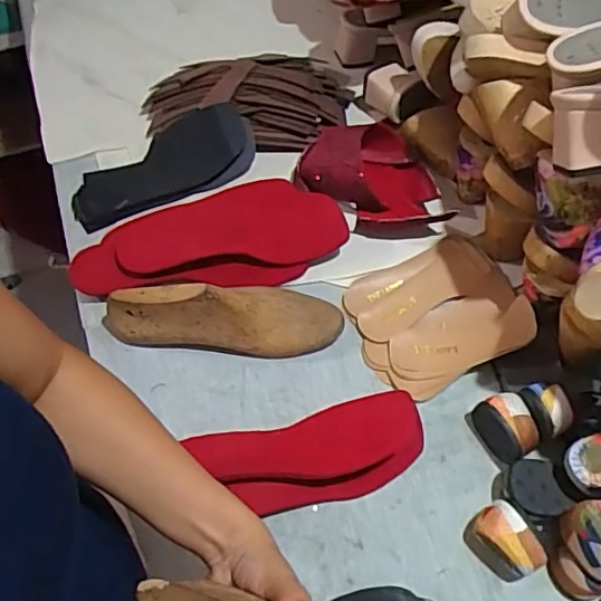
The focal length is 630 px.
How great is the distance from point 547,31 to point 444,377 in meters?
0.340

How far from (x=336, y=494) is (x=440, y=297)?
0.247m

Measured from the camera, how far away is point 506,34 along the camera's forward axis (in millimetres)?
595

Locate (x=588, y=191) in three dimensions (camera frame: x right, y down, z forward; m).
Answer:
(0.250, -0.094, 0.544)

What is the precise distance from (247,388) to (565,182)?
1.173ft

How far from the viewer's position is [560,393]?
589 mm

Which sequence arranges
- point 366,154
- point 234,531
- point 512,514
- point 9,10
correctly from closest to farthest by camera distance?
1. point 234,531
2. point 512,514
3. point 366,154
4. point 9,10

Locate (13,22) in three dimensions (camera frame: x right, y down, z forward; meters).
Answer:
(-0.541, -0.525, 1.184)

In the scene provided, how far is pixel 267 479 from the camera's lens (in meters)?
0.572

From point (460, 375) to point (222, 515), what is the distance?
319 mm

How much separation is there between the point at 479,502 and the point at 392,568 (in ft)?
0.351

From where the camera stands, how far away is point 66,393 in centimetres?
43.2

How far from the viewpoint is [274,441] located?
0.589 m

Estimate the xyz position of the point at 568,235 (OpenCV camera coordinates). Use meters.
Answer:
(0.246, -0.060, 0.576)

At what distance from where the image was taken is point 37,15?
950 mm

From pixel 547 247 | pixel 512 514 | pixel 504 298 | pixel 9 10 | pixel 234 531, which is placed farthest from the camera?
pixel 9 10

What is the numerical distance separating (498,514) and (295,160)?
48.7 cm

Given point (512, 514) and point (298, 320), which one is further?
point (298, 320)

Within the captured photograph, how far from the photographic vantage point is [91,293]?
0.672m

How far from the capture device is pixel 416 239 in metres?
0.737

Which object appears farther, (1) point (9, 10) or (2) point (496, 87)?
(1) point (9, 10)

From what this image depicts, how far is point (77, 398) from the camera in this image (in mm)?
436

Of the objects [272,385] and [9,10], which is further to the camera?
[9,10]
